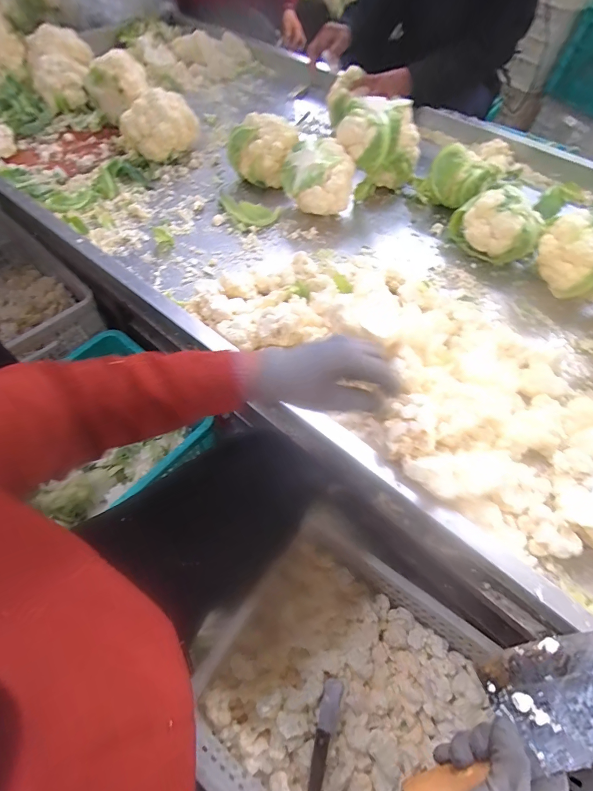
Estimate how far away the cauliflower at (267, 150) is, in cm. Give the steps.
Edge pixels: (273, 114), (248, 182)
True size ~ 18.1 cm
Size in the image = sqrt((273 - 248)**2 + (182 - 114)**2) = 72 px
Focal length ~ 360 px
Distance = focal length * true size / size in the image = 360 * 18.1 / 72 = 90.5 cm
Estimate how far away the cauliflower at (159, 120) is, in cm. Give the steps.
Edge pixels: (128, 147), (186, 101)
True size ~ 18.9 cm
Size in the image = sqrt((186 - 128)**2 + (147 - 101)**2) = 74 px
Distance = focal length * true size / size in the image = 360 * 18.9 / 74 = 91.9 cm
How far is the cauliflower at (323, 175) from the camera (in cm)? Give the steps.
Edge pixels: (319, 137), (318, 216)
True size ~ 18.2 cm
Size in the image = sqrt((319 - 318)**2 + (216 - 137)**2) = 79 px
Distance = focal length * true size / size in the image = 360 * 18.2 / 79 = 82.9 cm
